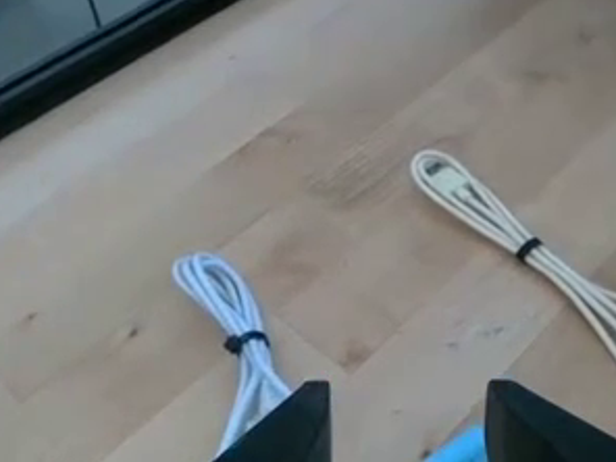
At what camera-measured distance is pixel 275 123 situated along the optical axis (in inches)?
15.19

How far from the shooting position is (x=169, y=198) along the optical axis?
0.35m

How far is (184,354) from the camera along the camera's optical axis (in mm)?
291

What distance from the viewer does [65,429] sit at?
0.895 feet

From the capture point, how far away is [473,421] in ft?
0.84

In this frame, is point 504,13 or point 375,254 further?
point 504,13

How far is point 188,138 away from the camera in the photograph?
0.39 meters

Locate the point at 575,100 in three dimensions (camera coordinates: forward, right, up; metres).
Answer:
(0.376, 0.150, 0.073)

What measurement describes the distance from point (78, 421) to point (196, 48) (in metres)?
0.26

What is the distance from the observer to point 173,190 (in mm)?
359

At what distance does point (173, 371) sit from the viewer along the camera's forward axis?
0.29 m

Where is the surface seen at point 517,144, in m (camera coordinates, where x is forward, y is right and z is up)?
(0.357, 0.111, 0.046)

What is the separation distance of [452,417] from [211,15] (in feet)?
1.06

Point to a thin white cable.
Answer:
(577, 290)

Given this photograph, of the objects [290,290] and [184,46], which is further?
[184,46]

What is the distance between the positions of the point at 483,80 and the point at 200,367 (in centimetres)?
23.4

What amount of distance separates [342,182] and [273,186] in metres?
0.04

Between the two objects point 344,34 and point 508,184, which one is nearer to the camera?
point 508,184
